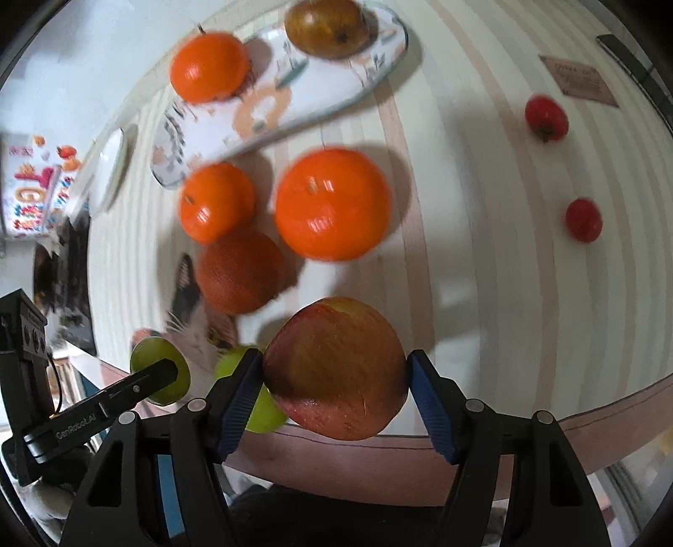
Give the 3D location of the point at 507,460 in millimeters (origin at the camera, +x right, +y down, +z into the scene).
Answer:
(120, 122, 121)

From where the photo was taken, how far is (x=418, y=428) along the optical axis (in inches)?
5.74

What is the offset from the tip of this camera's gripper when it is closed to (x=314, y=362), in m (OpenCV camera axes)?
(-0.008, -0.009, -0.039)

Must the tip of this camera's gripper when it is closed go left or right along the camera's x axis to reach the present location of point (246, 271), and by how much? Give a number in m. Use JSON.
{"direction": "left", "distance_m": 0.050}

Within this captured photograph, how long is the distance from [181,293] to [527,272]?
0.934 ft

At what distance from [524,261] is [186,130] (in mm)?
331

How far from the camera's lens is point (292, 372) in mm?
92

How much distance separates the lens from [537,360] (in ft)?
0.385

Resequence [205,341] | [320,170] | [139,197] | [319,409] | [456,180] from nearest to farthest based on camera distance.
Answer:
1. [319,409]
2. [320,170]
3. [456,180]
4. [205,341]
5. [139,197]

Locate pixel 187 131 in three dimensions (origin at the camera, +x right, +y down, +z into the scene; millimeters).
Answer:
(-162, -171, 217)

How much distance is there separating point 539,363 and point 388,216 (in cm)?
12.7

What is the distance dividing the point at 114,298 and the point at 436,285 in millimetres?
446

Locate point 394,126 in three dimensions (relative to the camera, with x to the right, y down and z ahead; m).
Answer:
(0.040, -0.106, 0.146)

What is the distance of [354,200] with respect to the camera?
4.41 inches

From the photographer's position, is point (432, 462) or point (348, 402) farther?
point (432, 462)

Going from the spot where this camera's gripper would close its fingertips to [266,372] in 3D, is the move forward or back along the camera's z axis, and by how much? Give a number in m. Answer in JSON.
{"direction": "back", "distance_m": 0.028}

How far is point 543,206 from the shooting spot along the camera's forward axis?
11.4cm

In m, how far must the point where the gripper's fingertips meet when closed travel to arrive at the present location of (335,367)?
0.040

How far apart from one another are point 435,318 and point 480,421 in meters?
0.086

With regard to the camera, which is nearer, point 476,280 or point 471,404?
point 471,404

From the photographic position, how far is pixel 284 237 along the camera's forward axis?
131mm

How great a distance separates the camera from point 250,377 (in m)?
0.091

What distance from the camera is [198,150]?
0.207 metres

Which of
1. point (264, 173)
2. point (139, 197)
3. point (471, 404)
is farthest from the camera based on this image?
point (139, 197)

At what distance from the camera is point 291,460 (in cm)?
18.4

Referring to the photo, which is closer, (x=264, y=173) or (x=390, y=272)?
(x=390, y=272)

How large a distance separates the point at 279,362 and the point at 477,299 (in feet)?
0.366
